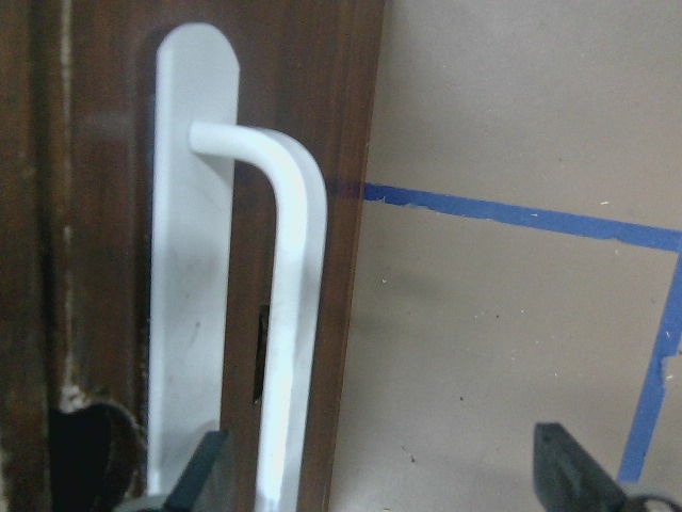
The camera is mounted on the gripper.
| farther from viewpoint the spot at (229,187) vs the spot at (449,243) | spot at (449,243) |
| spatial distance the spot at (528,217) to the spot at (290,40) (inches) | 5.8 |
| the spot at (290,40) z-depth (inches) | 6.4 |
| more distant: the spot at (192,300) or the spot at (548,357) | spot at (548,357) |
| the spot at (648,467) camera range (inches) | 9.7 |
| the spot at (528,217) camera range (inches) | 9.7 |
